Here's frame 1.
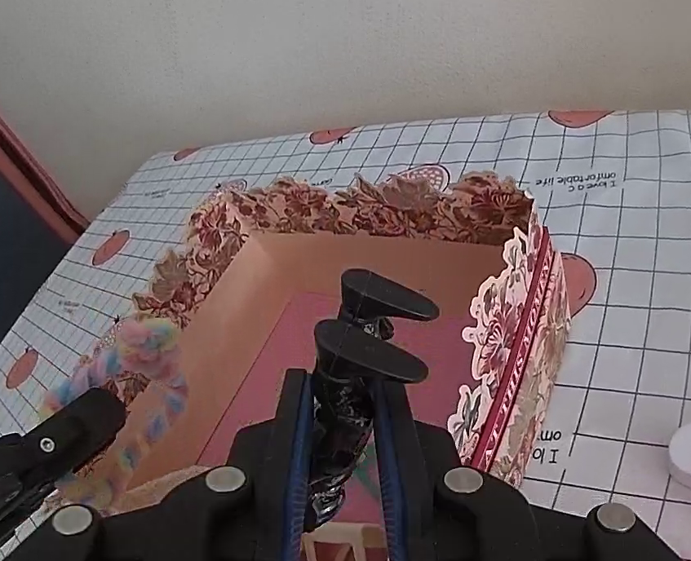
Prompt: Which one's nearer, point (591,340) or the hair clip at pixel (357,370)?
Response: hair clip at pixel (357,370)

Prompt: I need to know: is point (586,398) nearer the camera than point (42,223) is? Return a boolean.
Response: True

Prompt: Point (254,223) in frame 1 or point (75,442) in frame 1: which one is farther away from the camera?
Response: point (254,223) in frame 1

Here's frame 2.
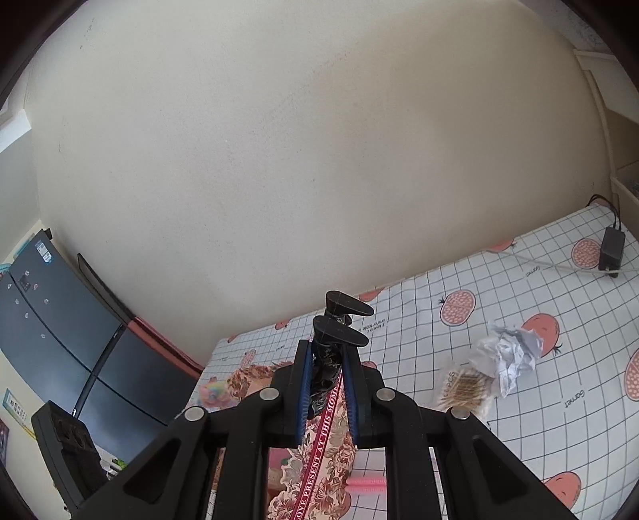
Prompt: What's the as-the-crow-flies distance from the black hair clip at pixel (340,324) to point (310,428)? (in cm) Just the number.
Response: 20.3

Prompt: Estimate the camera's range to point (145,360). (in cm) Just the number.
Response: 123.2

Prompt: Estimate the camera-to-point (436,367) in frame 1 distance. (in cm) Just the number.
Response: 30.8

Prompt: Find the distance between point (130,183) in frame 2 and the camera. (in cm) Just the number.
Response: 55.3

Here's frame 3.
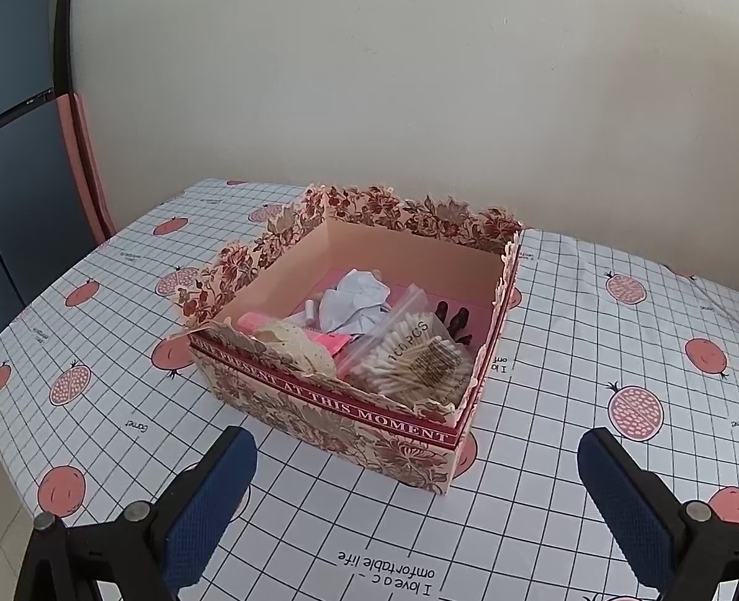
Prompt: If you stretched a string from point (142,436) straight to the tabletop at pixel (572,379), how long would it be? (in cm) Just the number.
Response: 41.8

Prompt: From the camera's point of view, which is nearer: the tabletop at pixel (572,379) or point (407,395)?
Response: point (407,395)

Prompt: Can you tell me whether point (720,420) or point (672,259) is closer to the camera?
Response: point (720,420)

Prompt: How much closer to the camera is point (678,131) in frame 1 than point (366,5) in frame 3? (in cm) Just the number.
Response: 18.4

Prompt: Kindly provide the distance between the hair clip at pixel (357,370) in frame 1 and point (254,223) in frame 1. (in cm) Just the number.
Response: 27.1

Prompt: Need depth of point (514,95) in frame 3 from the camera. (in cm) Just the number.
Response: 50.8

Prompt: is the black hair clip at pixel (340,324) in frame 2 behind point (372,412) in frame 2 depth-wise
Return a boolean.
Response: True

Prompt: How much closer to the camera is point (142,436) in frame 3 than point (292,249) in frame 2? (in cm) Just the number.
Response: 29.1

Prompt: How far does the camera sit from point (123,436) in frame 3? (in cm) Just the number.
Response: 29.8

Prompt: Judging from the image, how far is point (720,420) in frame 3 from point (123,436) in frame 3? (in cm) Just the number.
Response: 60.5

